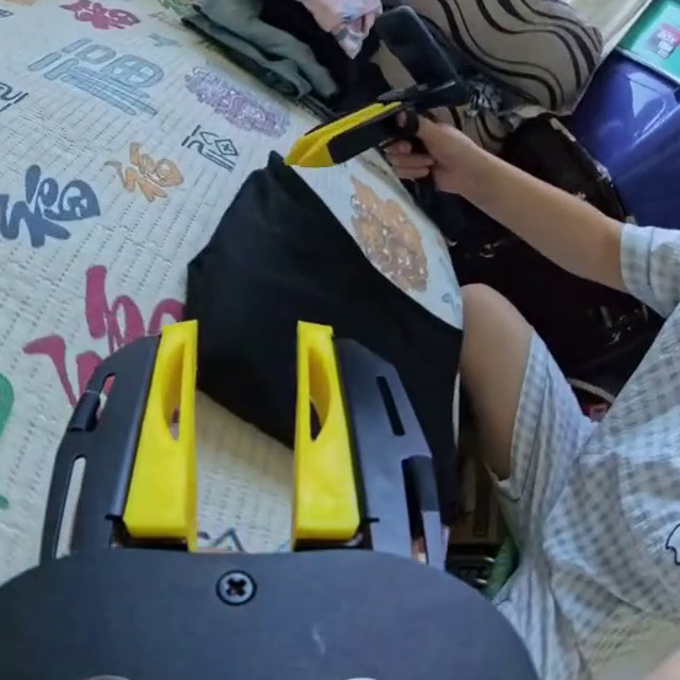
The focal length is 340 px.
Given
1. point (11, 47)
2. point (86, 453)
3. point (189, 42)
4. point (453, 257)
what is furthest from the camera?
point (453, 257)

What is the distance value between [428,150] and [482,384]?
358 mm

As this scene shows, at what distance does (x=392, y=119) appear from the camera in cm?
25.8

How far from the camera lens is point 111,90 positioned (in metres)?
0.23

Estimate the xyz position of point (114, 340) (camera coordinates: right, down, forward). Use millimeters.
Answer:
(-132, 2, 174)

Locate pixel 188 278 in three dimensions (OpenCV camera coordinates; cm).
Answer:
(-10.5, -4.3, 22.2)

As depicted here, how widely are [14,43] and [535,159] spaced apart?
98.9 cm

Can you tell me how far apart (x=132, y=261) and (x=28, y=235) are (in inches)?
2.90

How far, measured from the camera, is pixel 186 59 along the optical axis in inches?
13.08

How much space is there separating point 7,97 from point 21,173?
10.6 cm

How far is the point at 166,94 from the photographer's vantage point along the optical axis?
27.9 cm

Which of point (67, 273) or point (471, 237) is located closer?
point (67, 273)

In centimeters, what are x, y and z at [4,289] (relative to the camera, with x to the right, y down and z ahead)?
(-18.9, -2.7, 13.1)

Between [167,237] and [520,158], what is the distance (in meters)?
0.88

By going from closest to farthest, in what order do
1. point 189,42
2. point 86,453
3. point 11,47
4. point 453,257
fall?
point 86,453
point 11,47
point 189,42
point 453,257

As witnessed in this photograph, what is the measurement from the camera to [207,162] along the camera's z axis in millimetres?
279

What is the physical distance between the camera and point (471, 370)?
540mm

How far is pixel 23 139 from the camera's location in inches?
6.10

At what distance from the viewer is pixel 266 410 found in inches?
8.71

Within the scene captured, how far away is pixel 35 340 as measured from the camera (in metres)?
0.14

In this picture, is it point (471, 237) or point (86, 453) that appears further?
point (471, 237)

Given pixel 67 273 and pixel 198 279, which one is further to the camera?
pixel 198 279

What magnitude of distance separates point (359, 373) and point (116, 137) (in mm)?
288
